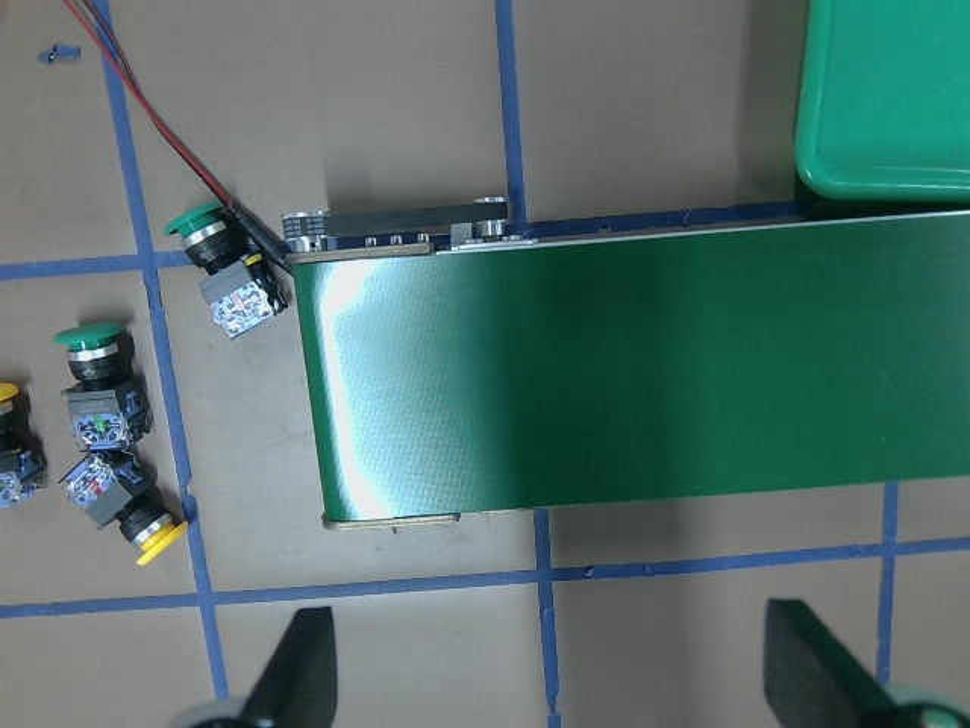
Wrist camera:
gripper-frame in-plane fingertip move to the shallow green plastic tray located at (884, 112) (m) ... right 0.226 / up 0.181
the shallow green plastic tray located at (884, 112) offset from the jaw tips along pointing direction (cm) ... 29.0
